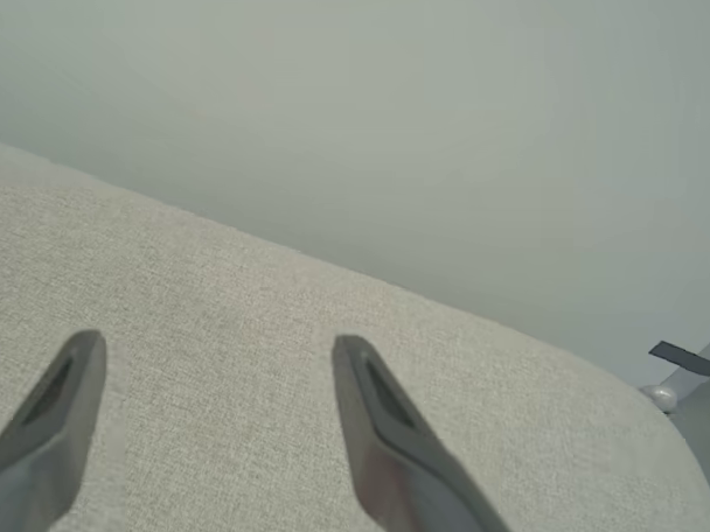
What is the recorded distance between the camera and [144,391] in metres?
0.28

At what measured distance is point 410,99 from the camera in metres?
0.54

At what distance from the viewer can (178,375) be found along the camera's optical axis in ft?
0.99

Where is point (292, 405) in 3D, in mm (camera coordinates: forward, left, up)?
(319, 34, -78)

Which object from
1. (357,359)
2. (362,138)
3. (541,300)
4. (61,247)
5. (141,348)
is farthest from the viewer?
(541,300)

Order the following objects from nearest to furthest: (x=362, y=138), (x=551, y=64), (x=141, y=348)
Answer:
(x=141, y=348), (x=551, y=64), (x=362, y=138)

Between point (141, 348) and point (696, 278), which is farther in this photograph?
point (696, 278)

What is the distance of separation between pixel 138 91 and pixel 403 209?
11.76 inches

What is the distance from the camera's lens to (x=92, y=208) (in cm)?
39.4

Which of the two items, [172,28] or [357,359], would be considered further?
[172,28]

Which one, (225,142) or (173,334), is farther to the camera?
(225,142)

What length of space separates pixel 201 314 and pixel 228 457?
0.10 m

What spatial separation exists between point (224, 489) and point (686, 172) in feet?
1.53

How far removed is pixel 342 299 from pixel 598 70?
10.81 inches

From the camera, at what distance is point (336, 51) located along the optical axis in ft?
1.73

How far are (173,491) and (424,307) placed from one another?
0.25 m

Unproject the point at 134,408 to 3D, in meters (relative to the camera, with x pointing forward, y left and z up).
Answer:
(0.274, 0.110, -0.073)

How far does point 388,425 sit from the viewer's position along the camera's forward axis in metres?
0.09

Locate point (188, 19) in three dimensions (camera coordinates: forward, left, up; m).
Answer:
(0.525, 0.152, 0.231)

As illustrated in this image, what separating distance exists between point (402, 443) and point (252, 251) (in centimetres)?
36.0

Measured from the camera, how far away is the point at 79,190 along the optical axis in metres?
0.41

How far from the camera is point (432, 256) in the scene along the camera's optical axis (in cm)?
63.6

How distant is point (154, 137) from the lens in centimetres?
60.4
